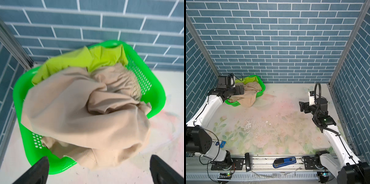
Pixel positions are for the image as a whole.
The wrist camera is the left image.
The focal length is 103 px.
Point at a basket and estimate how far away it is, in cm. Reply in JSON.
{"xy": [158, 98], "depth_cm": 28.7}
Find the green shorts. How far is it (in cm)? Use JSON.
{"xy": [83, 58], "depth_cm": 31.3}
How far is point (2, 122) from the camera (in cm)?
35.9
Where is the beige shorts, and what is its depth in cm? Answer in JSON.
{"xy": [83, 119], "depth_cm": 21.7}
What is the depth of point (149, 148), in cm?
33.2
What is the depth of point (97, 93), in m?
0.251
